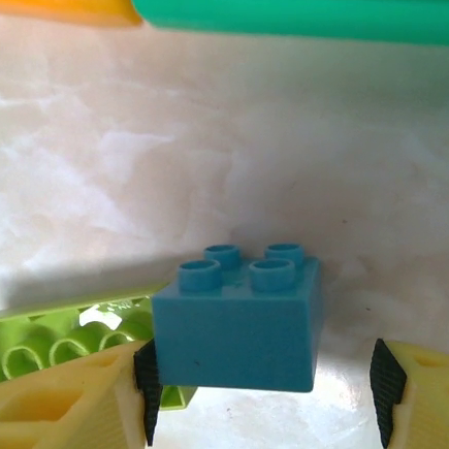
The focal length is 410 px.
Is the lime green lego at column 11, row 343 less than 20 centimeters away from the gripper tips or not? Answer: Yes
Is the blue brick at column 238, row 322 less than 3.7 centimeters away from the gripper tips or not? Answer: Yes
